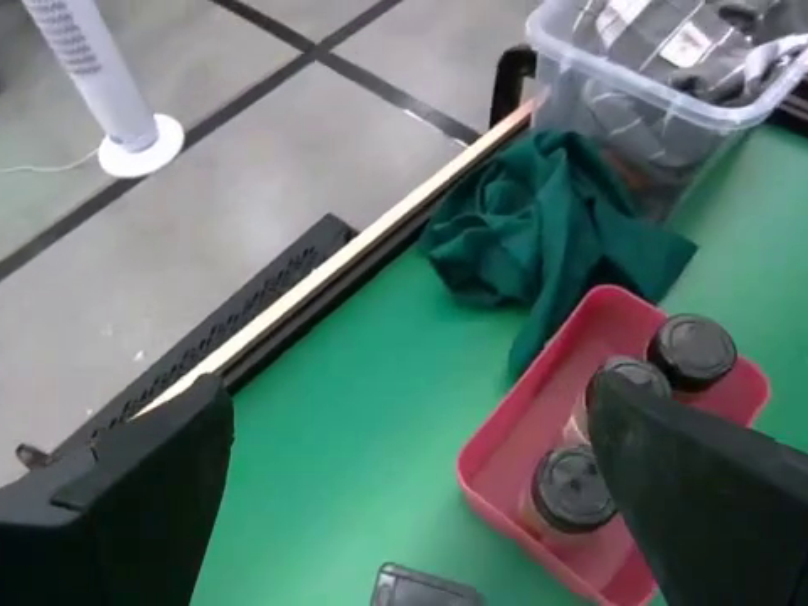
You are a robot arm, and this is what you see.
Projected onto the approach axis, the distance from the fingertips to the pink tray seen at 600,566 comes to 18.3 centimeters.
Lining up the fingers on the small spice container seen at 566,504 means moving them 9.7 centimeters to the right and 13.8 centimeters down.
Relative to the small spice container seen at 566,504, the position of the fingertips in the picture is higher.
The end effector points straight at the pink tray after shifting 14.8 centimeters to the right and 22.8 centimeters down.
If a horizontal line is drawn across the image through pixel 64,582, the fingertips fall above it.
